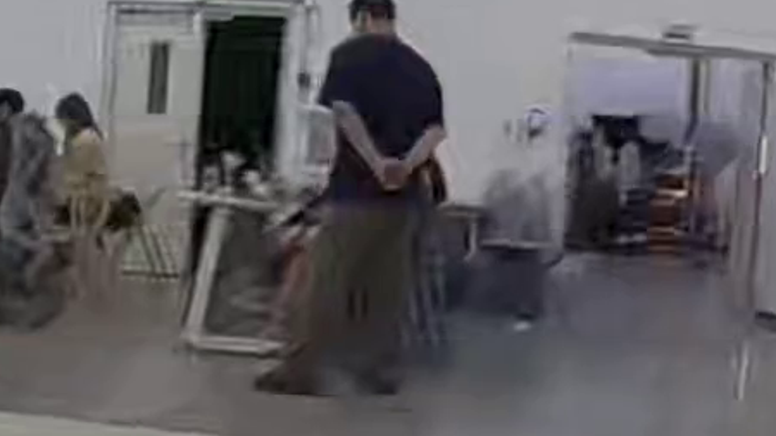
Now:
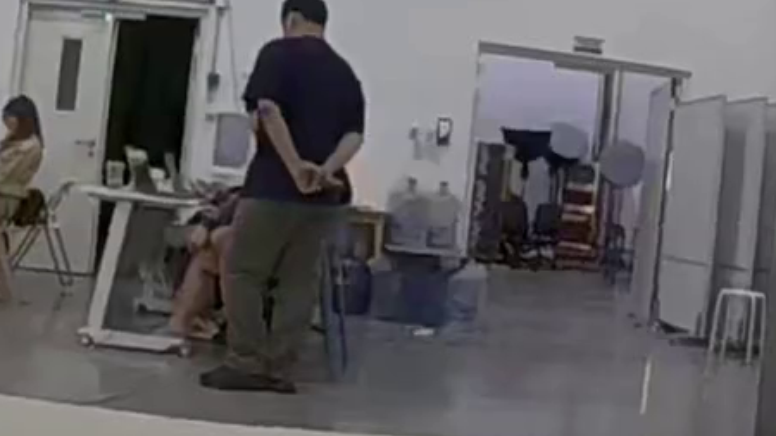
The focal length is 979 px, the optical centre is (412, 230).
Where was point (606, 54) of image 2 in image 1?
[696, 40]
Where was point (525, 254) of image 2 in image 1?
[617, 240]
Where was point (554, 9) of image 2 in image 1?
out of view
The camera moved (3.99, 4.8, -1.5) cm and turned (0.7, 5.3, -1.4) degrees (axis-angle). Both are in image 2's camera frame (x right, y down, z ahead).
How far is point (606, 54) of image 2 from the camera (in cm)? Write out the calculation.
Same point in image 1: (696, 40)
Lens distortion: too large to triangulate
Depth ≈ 757.2 cm
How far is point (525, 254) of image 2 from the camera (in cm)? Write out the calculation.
Same point in image 1: (617, 240)
Lens distortion: small
With the camera's turn undone = (617, 240) rotated by (-0.7, -5.3, 1.4) degrees = (524, 256)
Parallax in y = 256 − 254 = 2 px, too small to triangulate
Depth ≈ 861.9 cm
